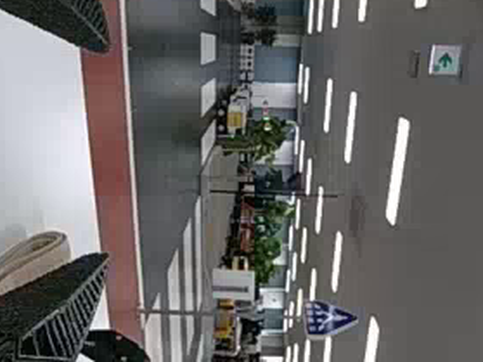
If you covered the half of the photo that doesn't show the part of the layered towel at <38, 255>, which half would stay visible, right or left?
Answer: left
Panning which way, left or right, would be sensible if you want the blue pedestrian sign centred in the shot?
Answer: right
